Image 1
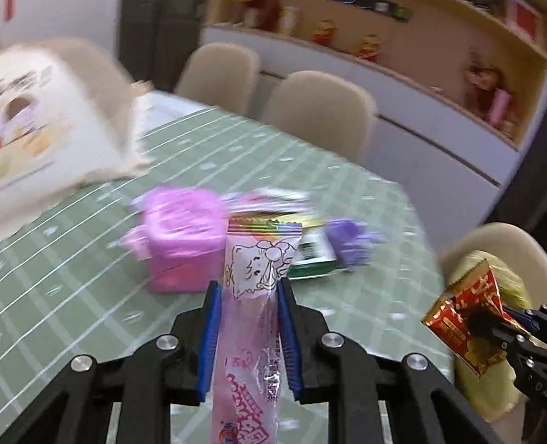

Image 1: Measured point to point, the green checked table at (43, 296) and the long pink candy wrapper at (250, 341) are 28.5 cm apart.
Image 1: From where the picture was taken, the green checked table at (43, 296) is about 23.4 cm away.
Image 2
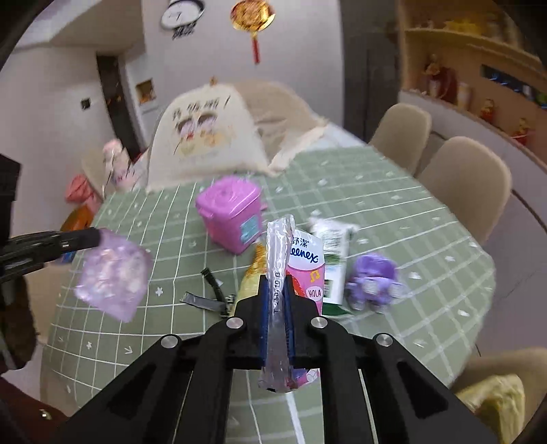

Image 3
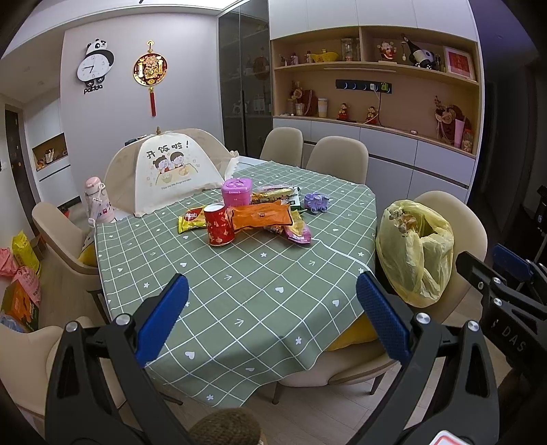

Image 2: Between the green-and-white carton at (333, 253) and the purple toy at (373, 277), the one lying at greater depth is the green-and-white carton.
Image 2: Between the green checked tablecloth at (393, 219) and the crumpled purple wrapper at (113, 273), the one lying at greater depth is the green checked tablecloth.
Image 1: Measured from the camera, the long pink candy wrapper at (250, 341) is 10.7 cm away.
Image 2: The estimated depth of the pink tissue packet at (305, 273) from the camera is 12.6 cm.
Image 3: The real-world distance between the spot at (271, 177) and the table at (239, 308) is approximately 63.7 cm.
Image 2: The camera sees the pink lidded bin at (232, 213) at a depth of 27.5 cm.
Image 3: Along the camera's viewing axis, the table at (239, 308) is 33.9 cm out.
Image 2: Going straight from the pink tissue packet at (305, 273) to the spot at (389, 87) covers 167.0 cm.
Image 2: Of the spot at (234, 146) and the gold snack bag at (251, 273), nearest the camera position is the gold snack bag at (251, 273).
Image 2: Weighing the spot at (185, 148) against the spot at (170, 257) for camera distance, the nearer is the spot at (170, 257).
